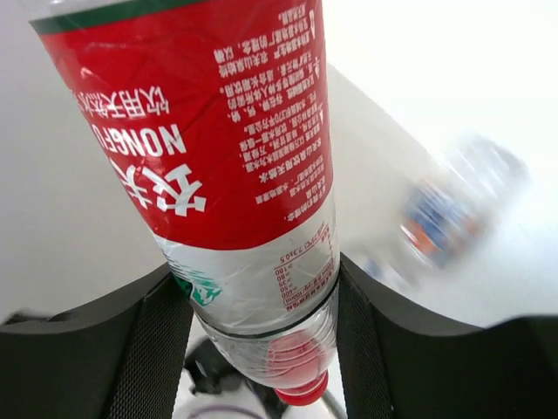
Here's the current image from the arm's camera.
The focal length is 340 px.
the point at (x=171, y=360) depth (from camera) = 11 cm
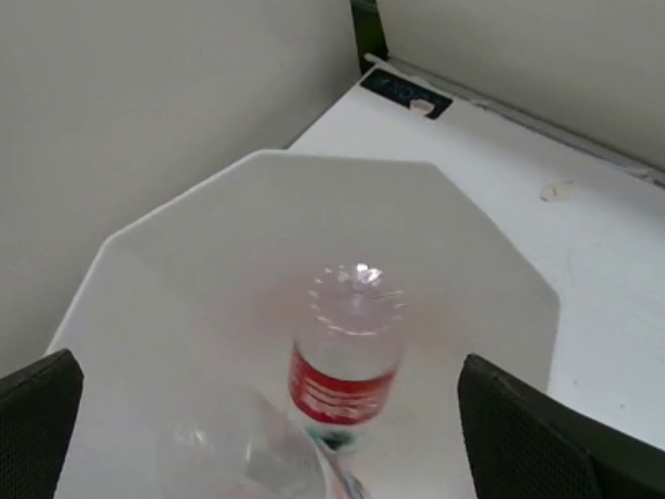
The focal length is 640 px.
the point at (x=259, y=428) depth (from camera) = 36 cm
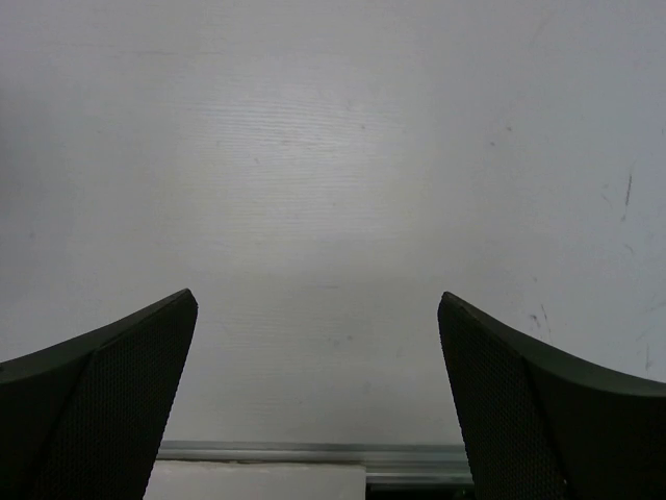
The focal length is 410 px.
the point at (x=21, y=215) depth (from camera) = 40 cm
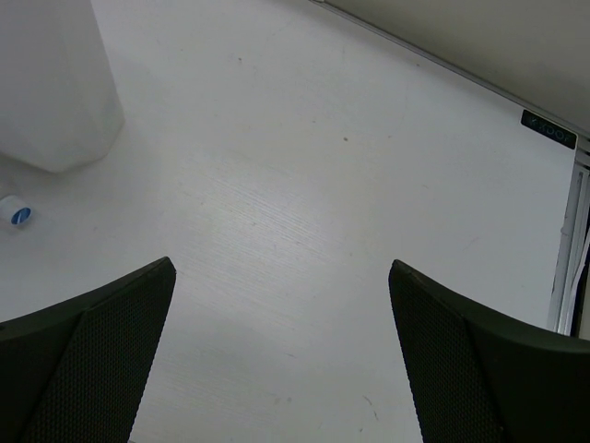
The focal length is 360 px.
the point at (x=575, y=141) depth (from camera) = 64 cm
